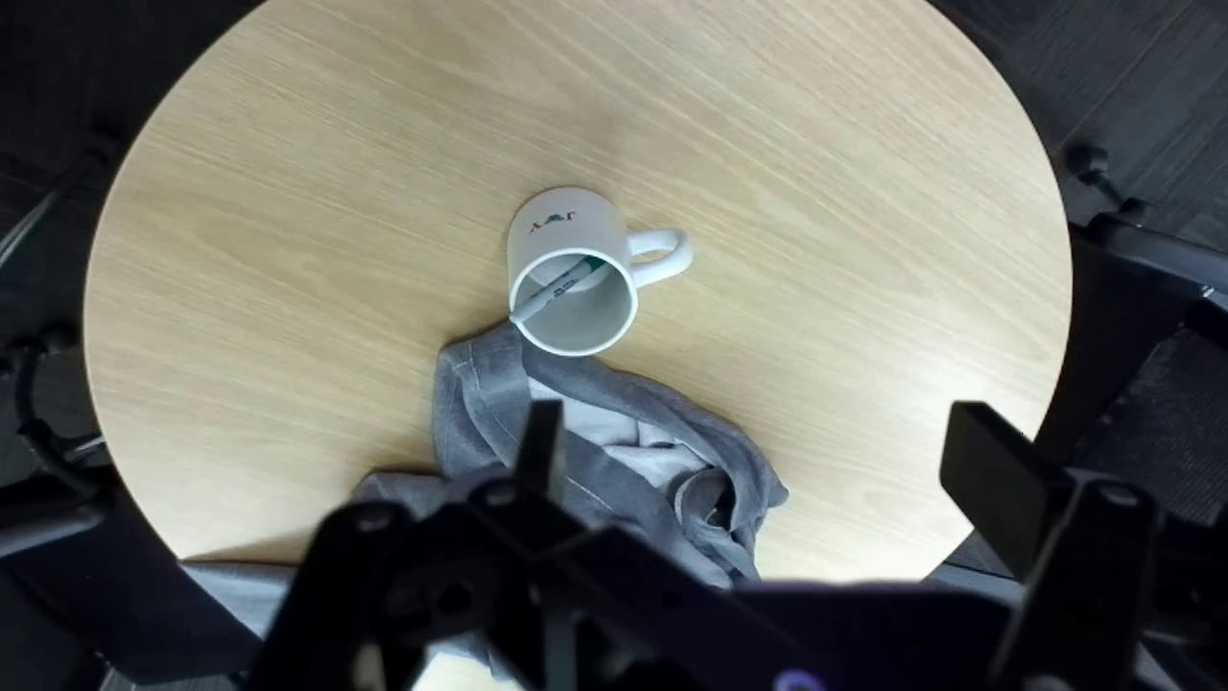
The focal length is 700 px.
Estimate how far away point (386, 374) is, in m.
0.638
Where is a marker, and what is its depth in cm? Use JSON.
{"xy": [558, 290], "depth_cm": 51.1}
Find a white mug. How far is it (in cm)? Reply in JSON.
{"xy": [579, 236], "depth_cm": 48.6}
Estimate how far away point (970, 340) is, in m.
0.675
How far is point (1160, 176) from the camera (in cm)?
145.1
